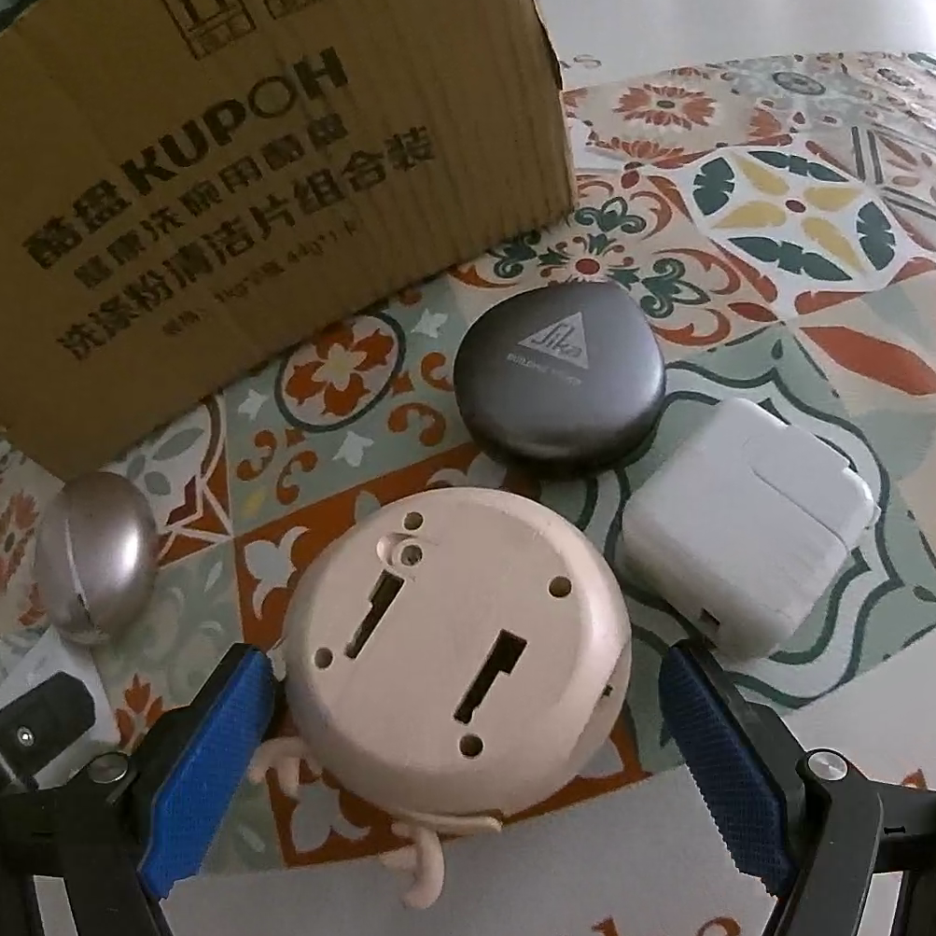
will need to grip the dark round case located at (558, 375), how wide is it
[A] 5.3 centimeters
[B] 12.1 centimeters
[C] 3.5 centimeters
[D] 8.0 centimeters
A
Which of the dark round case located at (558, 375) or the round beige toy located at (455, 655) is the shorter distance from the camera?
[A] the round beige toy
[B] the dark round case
A
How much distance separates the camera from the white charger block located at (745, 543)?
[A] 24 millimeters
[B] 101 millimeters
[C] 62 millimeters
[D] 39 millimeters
B
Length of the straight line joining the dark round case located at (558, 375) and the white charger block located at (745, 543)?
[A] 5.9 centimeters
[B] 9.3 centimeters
A
